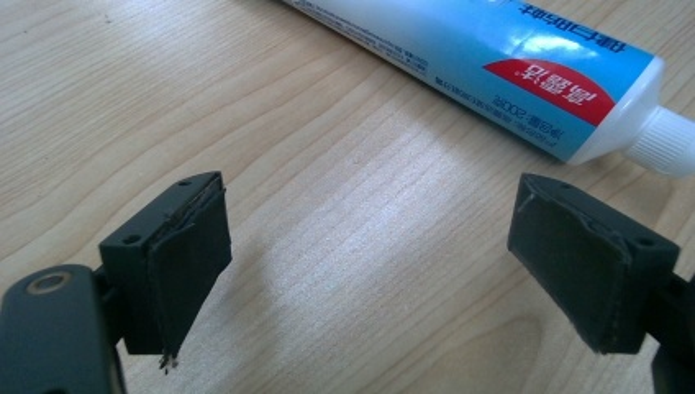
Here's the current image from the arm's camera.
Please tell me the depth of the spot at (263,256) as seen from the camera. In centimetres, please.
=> Approximately 11.6 centimetres.
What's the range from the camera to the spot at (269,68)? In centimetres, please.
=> 15.1 centimetres.
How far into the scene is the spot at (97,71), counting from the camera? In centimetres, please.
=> About 15.1 centimetres.
